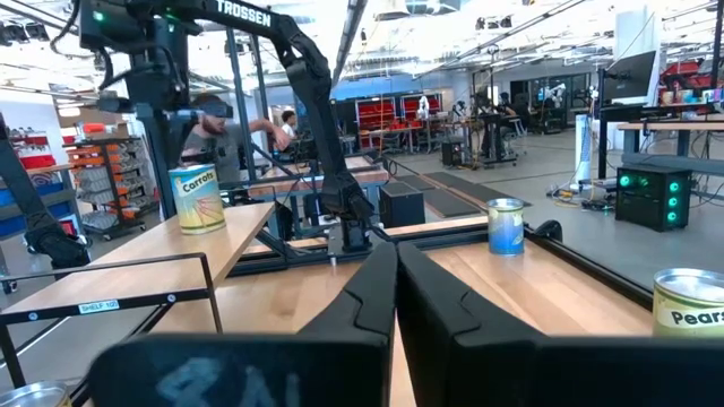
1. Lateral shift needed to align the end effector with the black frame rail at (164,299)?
Close to 198 millimetres to the left.
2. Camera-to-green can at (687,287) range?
Roughly 343 millimetres from the viewpoint.
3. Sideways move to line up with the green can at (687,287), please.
Maybe 298 millimetres to the right.
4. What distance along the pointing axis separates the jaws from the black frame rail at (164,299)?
About 195 millimetres.
